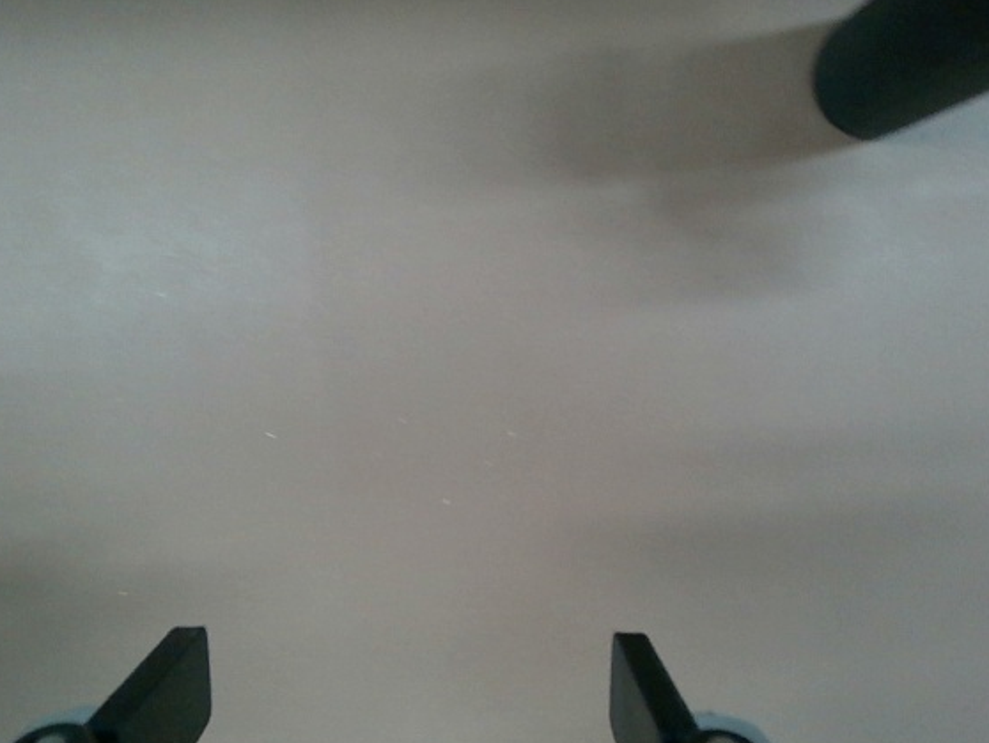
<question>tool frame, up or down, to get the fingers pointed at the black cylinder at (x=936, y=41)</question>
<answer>up</answer>
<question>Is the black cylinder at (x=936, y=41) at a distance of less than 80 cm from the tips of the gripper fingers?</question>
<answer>yes</answer>
